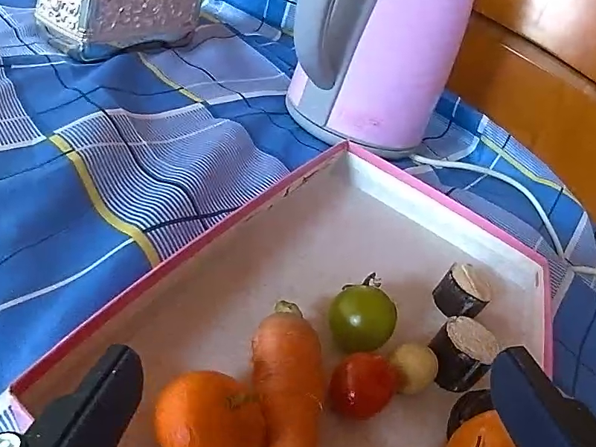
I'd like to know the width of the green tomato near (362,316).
3.3 cm
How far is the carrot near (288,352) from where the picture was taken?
17.7 cm
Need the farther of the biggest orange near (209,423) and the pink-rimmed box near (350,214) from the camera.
The pink-rimmed box
